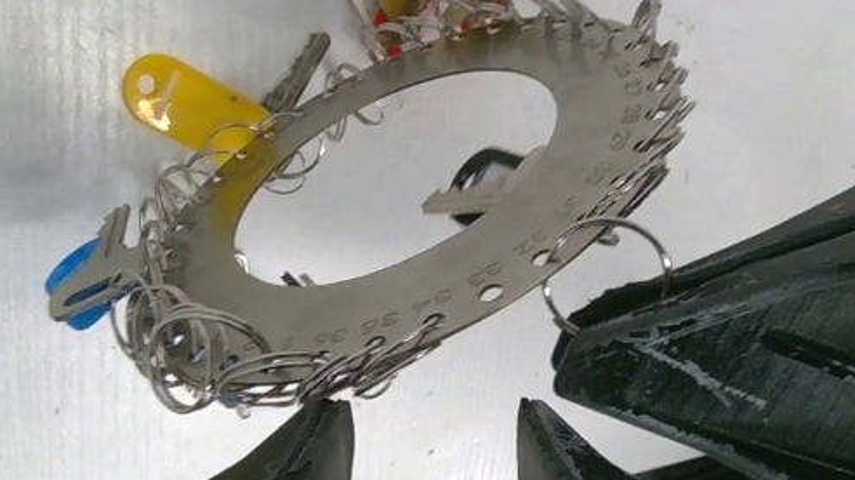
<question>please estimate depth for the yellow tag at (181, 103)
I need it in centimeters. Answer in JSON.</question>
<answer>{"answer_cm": 23.3}</answer>
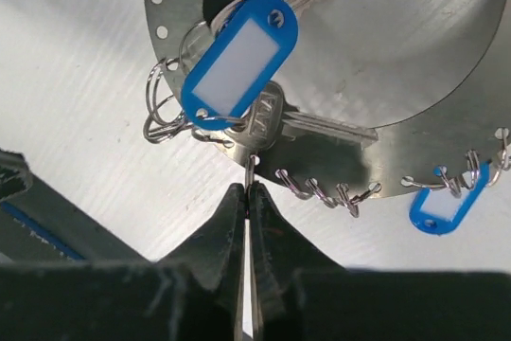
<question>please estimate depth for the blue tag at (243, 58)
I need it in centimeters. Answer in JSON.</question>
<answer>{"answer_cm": 11.8}</answer>
